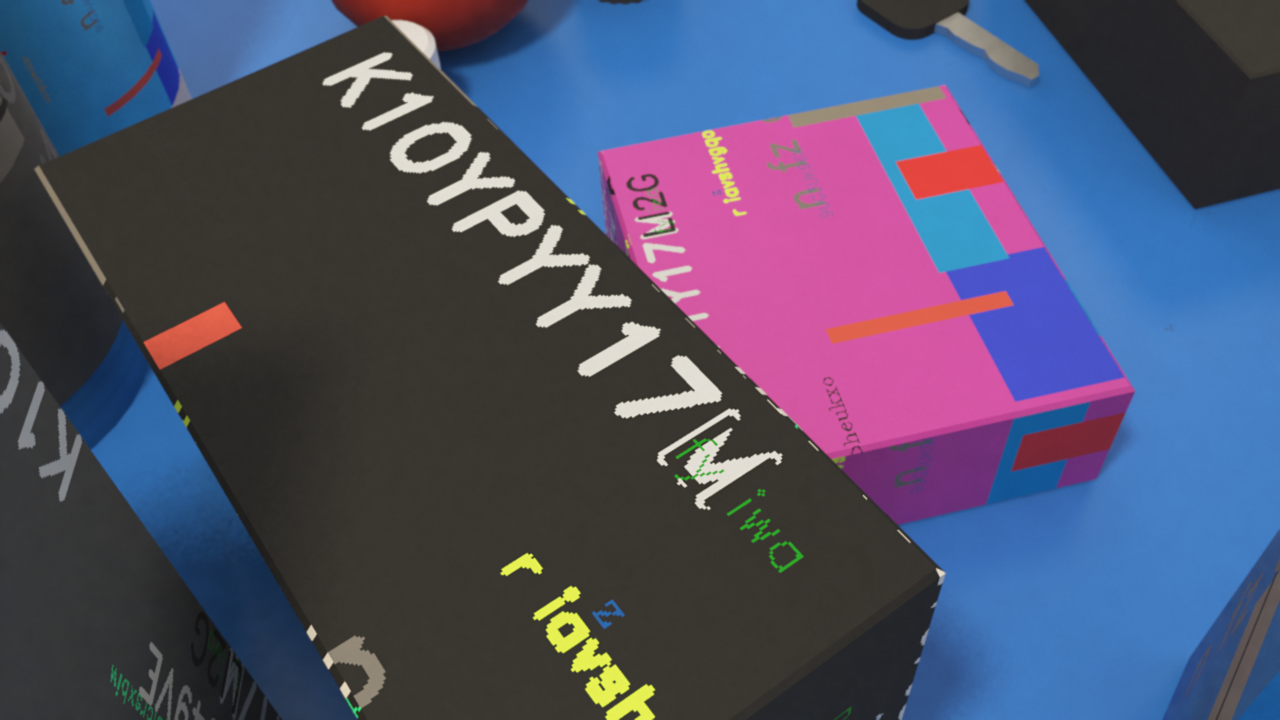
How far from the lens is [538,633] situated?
132mm

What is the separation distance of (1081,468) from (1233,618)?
54mm

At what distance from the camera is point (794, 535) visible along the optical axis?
13.8cm

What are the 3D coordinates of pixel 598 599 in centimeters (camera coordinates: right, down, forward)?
(-0.5, 2.7, 13.4)

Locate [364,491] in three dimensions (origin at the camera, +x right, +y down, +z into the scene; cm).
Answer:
(-3.3, 1.6, 14.5)

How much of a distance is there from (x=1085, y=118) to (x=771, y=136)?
0.092 meters

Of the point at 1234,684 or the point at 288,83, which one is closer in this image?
the point at 1234,684

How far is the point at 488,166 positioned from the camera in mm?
180

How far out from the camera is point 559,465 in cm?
14.6

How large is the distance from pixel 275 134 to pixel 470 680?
9.7cm

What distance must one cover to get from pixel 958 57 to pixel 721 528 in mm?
210

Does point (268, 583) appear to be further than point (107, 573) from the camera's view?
Yes

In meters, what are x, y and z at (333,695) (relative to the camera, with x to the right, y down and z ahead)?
(-0.053, 0.058, 0.211)

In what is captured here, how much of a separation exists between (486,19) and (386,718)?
0.700ft

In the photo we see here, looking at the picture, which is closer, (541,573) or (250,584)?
(541,573)

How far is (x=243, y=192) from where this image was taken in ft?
0.586

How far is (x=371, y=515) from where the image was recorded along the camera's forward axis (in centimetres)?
14.3

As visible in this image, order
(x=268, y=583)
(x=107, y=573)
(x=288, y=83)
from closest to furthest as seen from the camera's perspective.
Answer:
(x=107, y=573), (x=288, y=83), (x=268, y=583)

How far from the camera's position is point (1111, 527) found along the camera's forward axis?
0.224 metres

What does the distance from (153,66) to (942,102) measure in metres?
0.179

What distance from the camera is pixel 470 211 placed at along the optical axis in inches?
6.84

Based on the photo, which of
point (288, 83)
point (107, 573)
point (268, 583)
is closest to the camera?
point (107, 573)

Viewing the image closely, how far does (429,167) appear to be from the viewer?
0.591 feet
